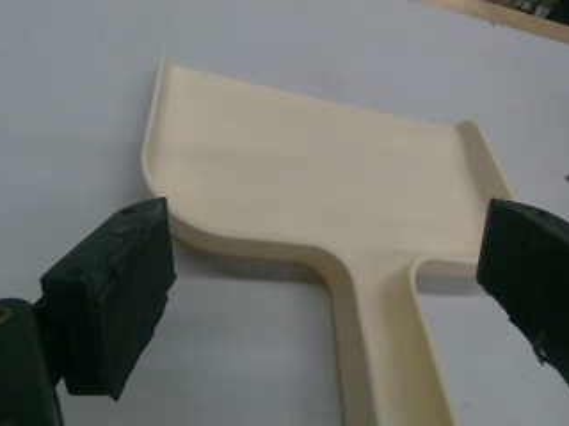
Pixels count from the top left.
camera distance difference the point at <432, 89> vs the point at <73, 386>: 7.8in.
the point at <493, 169>/the point at <203, 162> closer to camera: The point at <203, 162>.
the point at <432, 89>–the point at <493, 169> distance: 3.5in.
foreground pick, the point at <550, 50> vs the point at <274, 393>: The point at <274, 393>.
3D dist the point at <73, 386> to the point at <166, 29>: 7.7in.
viewer distance to the point at <166, 29>: 8.2in.
